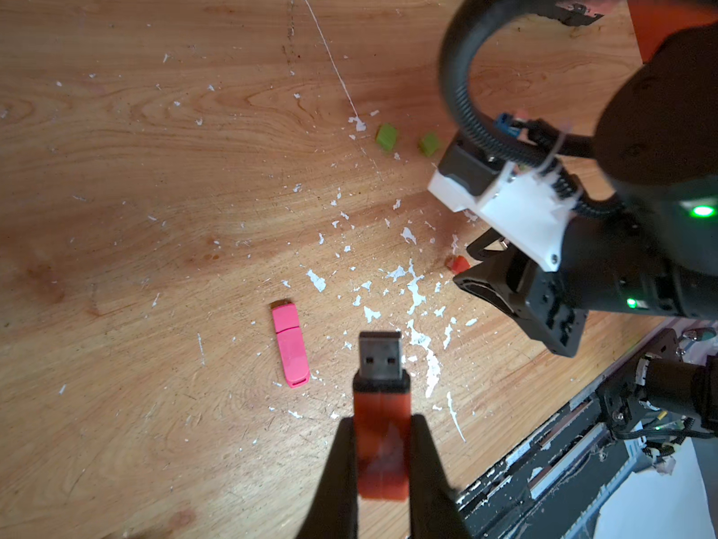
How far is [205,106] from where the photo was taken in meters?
0.237

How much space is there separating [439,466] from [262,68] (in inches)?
11.30

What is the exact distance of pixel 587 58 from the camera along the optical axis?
40.3cm

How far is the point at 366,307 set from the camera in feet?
0.887

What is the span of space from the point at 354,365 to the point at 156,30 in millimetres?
282

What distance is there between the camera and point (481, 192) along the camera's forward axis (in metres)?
0.175

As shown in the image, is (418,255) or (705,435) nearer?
(418,255)

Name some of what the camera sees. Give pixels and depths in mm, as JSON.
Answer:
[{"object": "held usb drive", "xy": [381, 405], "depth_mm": 82}]

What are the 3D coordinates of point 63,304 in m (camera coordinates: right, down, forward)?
(-0.182, 0.020, 0.205)

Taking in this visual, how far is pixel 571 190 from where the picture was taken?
16.5cm

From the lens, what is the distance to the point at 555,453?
0.336 meters

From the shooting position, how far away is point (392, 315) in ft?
0.911

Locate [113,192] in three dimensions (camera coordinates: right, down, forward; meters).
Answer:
(-0.163, -0.049, 0.217)

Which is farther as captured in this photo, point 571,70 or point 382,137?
point 571,70

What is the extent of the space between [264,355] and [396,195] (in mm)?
174

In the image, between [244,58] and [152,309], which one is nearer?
[152,309]

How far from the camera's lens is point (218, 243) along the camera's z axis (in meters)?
0.235

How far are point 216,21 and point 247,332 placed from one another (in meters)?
0.229
